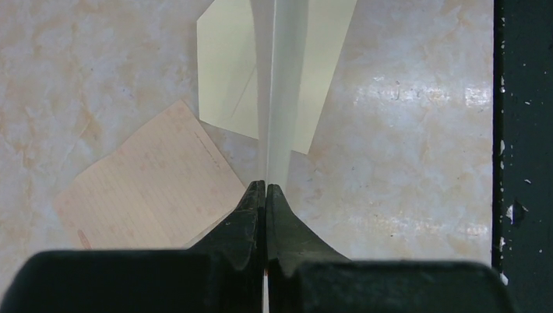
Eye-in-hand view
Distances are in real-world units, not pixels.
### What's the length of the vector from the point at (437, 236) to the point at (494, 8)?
About 24.6 centimeters, straight-line.

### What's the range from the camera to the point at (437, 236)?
Close to 33.6 centimeters.

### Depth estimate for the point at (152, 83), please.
Depth: 39.6 centimeters.

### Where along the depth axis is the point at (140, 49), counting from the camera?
Depth: 40.4 centimeters.

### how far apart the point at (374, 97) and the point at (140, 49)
About 28.3 centimeters.

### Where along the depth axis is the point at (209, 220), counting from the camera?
The point at (209, 220) sits about 36.4 centimeters away.

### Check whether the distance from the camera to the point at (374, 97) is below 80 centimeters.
yes

